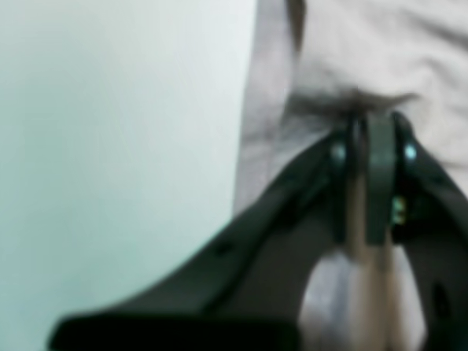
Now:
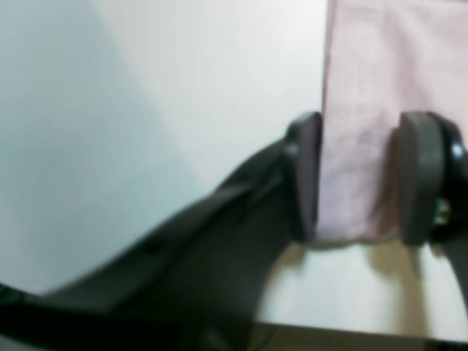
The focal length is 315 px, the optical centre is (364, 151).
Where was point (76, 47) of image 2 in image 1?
out of view
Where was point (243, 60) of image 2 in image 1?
out of view
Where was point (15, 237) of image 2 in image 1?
out of view
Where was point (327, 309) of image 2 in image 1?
out of view
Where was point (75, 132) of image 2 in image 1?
out of view
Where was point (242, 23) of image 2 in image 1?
out of view
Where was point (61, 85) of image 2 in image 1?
out of view
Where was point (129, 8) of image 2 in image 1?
out of view
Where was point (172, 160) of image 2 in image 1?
out of view
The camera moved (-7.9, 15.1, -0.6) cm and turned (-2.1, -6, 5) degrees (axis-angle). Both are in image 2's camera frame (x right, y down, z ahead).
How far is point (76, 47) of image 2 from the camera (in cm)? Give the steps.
Match in image 1: out of view, so can't triangulate
Depth by eye ≈ 10.4 cm
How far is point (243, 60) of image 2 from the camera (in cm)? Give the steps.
Match in image 1: out of view, so can't triangulate
Depth by eye ≈ 10.7 cm
